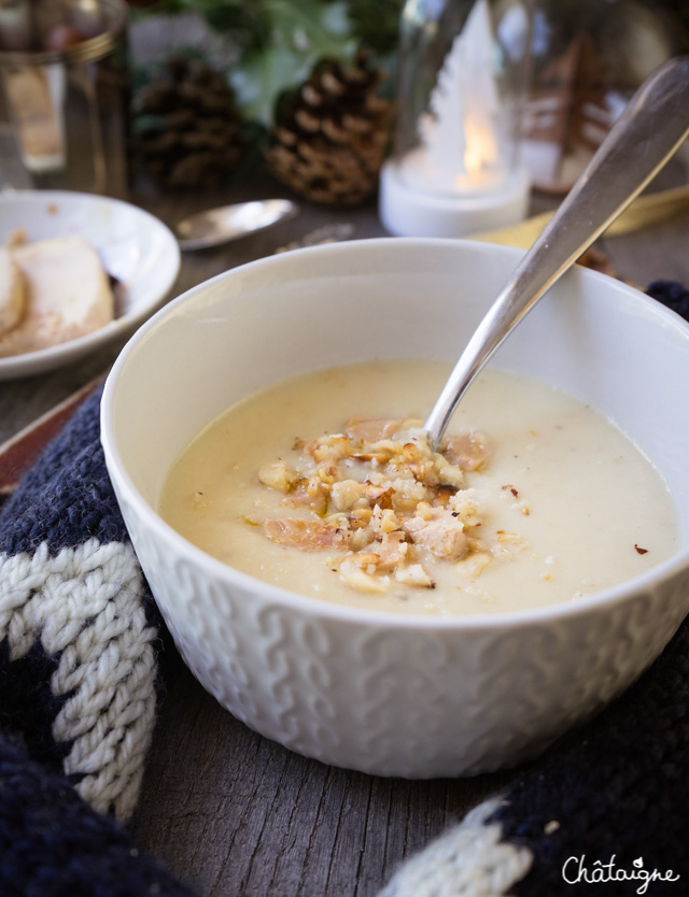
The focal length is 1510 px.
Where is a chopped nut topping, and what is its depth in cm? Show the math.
Position in the image: (381, 501)
Opposite edges: (258, 478), (480, 514)
Size in the image = √((480 − 258)² + (514 − 478)²) = 225 px
True size ≈ 5.6 cm
Distance = focal length × true size ÷ size in the image = 1510 × 5.6 ÷ 225 = 37.6 cm
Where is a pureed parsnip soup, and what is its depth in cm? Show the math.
Position in the image: (418, 503)
Opposite edges: (168, 478), (672, 508)
Size in the image = √((672 − 168)² + (508 − 478)²) = 505 px
True size ≈ 12.8 cm
Distance = focal length × true size ÷ size in the image = 1510 × 12.8 ÷ 505 = 38.3 cm
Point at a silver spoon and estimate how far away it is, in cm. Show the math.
Position in the image: (231, 222)
Opposite edges: (177, 237), (297, 205)
Size in the image = √((297 − 177)² + (237 − 205)²) = 124 px
True size ≈ 5.0 cm
Distance = focal length × true size ÷ size in the image = 1510 × 5.0 ÷ 124 = 60.9 cm
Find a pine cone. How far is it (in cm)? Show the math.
Position in the image: (332, 133)
Opposite edges: (311, 200), (360, 52)
Size in the image = √((360 − 311)² + (200 − 52)²) = 156 px
True size ≈ 6.5 cm
Distance = focal length × true size ÷ size in the image = 1510 × 6.5 ÷ 156 = 62.9 cm
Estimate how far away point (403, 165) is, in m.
0.623
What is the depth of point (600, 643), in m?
0.312
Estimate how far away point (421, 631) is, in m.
0.299
